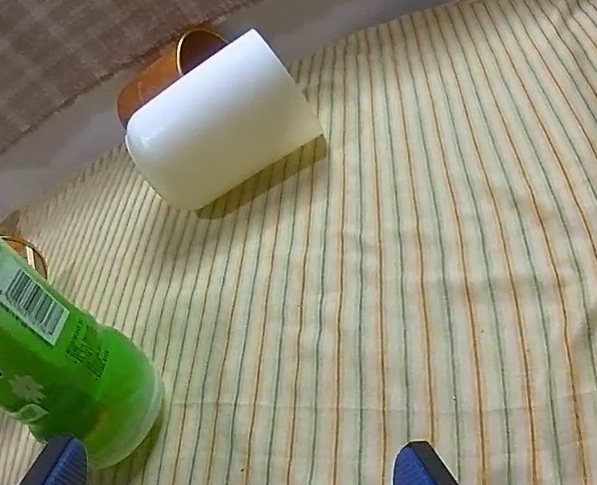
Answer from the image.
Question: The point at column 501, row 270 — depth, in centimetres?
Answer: Estimated at 18 centimetres.

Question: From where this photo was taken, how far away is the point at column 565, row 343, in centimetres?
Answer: About 15 centimetres.

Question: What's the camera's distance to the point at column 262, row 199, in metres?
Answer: Around 0.28 metres.

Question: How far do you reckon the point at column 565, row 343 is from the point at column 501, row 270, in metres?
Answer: Best guess: 0.04 metres.

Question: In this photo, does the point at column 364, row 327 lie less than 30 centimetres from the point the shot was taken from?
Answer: yes

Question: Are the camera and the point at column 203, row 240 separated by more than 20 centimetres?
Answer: yes

